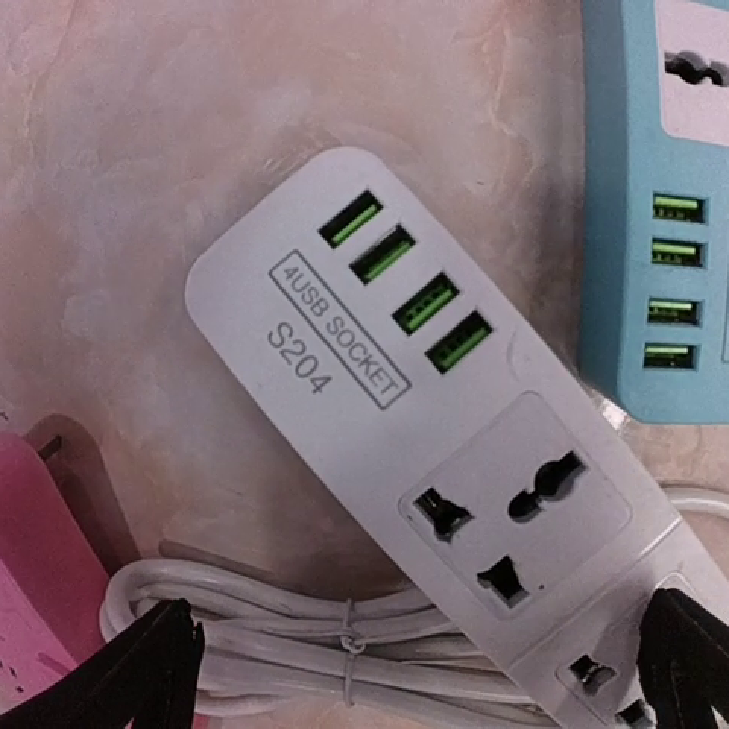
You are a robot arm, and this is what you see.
Prompt: how should the end effector move to reach the white four-USB power strip near (426, 457), relative to itself
Report lengths in cm. Round it. Write numbers in words.
Response: zero centimetres right, then three centimetres up, then two centimetres forward

